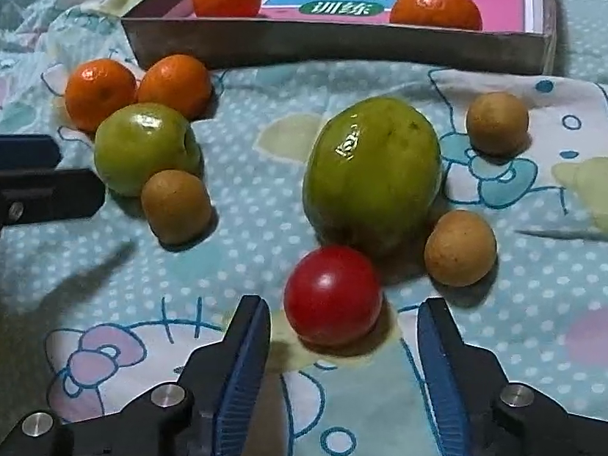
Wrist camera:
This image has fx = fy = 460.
Input: Which would the camera see as farther away: the tangerine near (x=423, y=6) or the green fruit near (x=374, y=168)?
Output: the tangerine
Input: How wide is the green fruit near (x=374, y=168) from the gripper's point of view? Spell it out.
Output: four centimetres
